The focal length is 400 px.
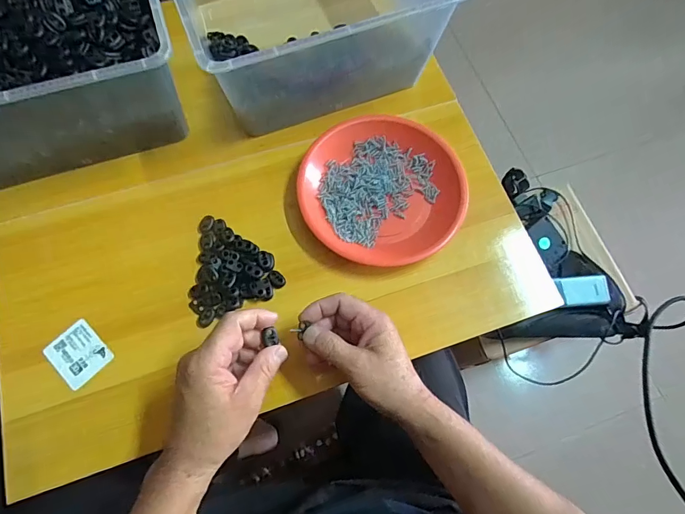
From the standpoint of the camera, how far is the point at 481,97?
1.275 m

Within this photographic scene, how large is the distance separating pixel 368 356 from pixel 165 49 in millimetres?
344

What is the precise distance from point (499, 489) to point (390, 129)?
0.404 metres

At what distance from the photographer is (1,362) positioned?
0.418 metres

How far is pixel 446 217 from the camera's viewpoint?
46.6 cm

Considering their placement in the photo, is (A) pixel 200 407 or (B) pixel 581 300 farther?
(B) pixel 581 300

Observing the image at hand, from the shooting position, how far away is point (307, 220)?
0.460 meters

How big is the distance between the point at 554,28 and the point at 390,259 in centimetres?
126.6

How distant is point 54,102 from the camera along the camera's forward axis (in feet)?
1.374

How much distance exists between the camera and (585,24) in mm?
1231

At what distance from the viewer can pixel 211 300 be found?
441 mm

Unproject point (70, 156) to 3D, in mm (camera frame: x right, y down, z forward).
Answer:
(-317, -118, 473)

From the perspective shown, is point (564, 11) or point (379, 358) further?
point (564, 11)

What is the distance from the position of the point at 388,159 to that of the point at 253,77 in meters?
0.184

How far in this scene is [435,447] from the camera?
35.7 cm

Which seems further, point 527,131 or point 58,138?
point 527,131

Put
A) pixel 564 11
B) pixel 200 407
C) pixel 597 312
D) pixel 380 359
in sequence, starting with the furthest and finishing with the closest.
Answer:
pixel 564 11
pixel 597 312
pixel 380 359
pixel 200 407

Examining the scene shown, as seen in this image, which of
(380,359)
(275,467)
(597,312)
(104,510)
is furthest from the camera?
(597,312)

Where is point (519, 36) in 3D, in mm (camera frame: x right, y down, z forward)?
(593, -738, 1358)

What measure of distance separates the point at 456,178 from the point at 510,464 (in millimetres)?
301

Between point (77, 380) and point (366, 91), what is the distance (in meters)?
0.469

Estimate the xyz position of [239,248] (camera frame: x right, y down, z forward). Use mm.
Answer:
(-117, -9, 459)

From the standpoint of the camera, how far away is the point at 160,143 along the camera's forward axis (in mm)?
515
